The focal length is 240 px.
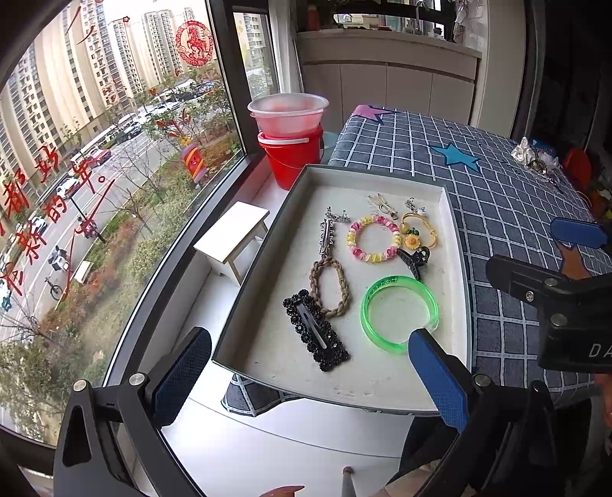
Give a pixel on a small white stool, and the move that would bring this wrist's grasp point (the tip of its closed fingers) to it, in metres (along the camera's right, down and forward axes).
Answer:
[237,237], offset (-0.258, -0.122, 0.697)

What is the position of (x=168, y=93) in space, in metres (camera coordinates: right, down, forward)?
(-0.534, -0.641, 0.611)

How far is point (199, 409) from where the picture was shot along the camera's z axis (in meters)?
0.62

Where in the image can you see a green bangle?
[397, 312]

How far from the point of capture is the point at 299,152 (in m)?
1.06

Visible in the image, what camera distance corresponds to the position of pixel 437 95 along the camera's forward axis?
103.1 cm

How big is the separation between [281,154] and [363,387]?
1.10m

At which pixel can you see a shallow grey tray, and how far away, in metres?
[454,237], 0.233 metres

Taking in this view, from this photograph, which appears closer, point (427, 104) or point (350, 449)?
point (350, 449)

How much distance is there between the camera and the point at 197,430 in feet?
1.90

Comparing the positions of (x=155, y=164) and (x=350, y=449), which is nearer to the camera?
(x=350, y=449)

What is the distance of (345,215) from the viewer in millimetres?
296

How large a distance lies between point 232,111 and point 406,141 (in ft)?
3.25

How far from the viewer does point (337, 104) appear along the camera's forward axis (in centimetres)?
130.4

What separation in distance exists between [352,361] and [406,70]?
5.130 feet

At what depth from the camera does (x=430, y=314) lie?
0.20 m

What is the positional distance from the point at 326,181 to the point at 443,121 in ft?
1.75

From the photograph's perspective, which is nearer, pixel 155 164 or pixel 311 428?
pixel 311 428

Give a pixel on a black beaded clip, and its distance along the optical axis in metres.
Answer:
(315, 329), 0.206 metres

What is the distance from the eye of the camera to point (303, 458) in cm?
52.2

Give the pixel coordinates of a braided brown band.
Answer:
[328, 287]

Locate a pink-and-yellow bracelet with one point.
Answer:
[372, 239]

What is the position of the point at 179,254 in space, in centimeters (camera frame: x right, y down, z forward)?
(-50.4, -2.8, 82.1)
